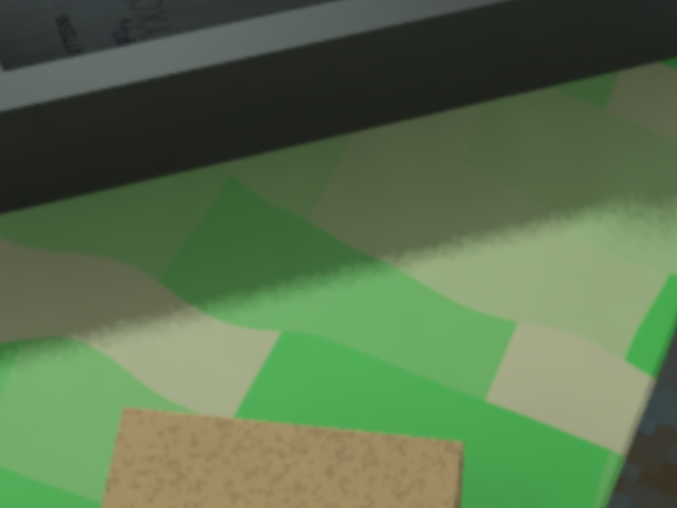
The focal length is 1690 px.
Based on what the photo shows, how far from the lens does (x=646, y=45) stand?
0.63 m

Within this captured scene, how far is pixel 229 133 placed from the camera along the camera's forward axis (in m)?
0.62

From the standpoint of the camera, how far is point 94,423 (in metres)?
0.61

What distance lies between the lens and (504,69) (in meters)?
0.62

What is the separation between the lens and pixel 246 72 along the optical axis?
1.914ft

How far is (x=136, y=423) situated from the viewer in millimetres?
518
